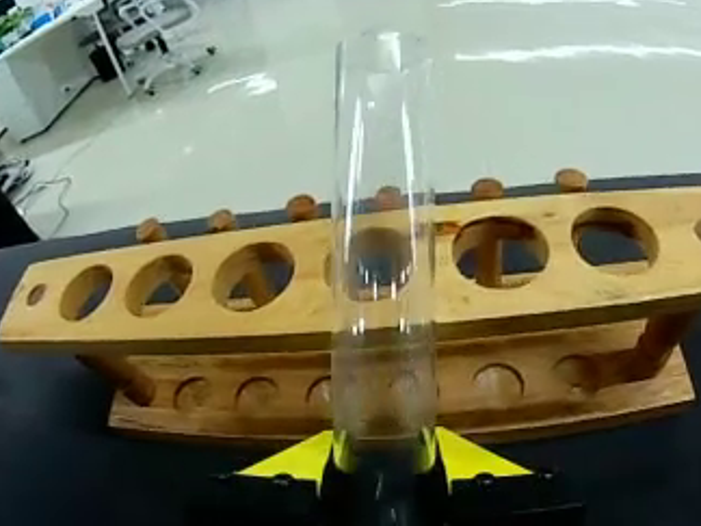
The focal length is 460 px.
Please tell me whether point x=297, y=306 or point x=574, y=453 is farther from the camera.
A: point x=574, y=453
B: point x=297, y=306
A
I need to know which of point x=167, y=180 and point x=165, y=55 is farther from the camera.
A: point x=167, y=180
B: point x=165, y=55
B
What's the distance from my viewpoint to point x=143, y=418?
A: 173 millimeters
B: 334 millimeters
A
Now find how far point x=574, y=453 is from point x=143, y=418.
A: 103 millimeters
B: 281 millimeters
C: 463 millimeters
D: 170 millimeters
D
